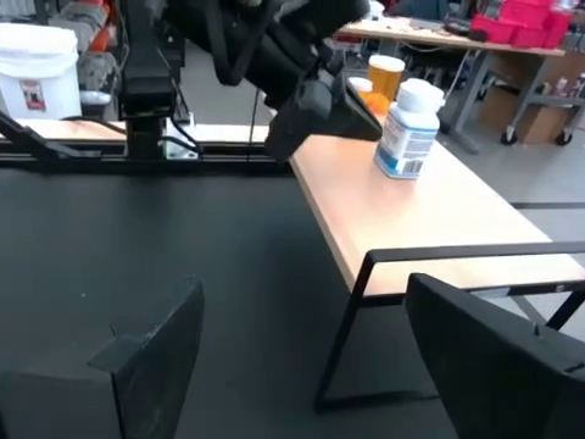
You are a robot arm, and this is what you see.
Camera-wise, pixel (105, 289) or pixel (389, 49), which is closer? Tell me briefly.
Pixel (105, 289) is closer to the camera.

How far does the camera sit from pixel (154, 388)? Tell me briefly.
Somewhere near 0.07 meters.

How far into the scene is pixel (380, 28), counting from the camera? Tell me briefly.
Approximately 2.45 meters.

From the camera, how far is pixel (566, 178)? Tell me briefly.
Around 2.96 meters.

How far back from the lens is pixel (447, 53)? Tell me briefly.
It's roughly 2.94 meters from the lens.

